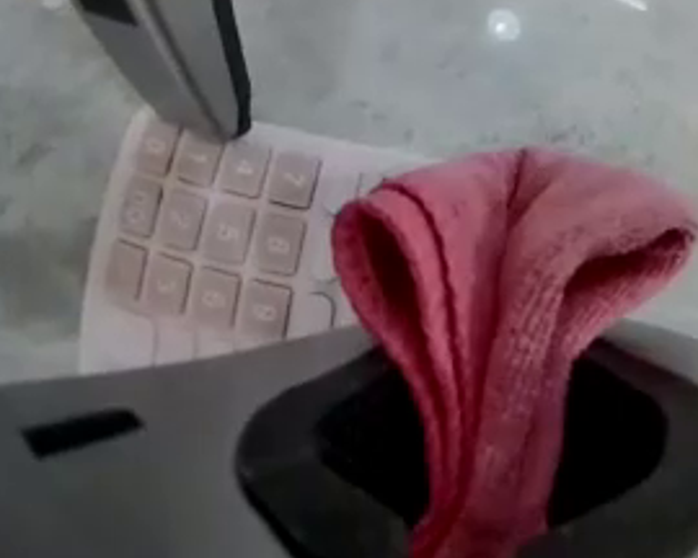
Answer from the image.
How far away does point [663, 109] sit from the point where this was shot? 16.0 cm
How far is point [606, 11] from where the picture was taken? 15.0 cm
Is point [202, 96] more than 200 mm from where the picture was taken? No
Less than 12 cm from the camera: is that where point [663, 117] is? No
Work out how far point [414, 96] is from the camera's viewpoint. 15.3 cm
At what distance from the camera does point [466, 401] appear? 8.6 cm
